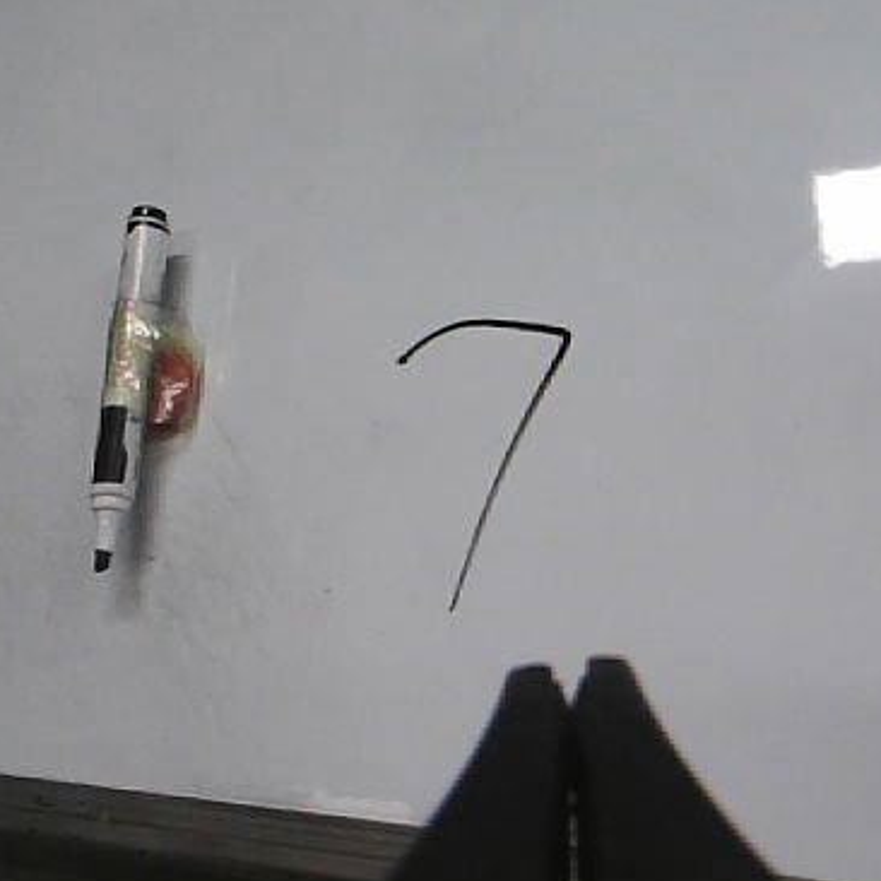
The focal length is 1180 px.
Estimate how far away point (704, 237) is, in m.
0.375
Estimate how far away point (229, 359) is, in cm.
43.9
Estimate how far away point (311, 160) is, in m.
0.453
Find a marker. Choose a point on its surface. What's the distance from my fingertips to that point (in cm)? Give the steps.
Where the fingertips would meet: pixel (575, 750), depth ≈ 11.7 cm
Marker: pixel (138, 299), depth ≈ 43.0 cm
Forward = object depth - fingertip depth = 43.0 - 11.7 = 31.3 cm
Right of the fingertips ≈ -15.7 cm
Down from the fingertips ≈ -7.9 cm
Distance = sqrt(forward^2 + right^2 + down^2) = sqrt(31.3^2 + (-15.7)^2 + (-7.9)^2) = 35.9 cm
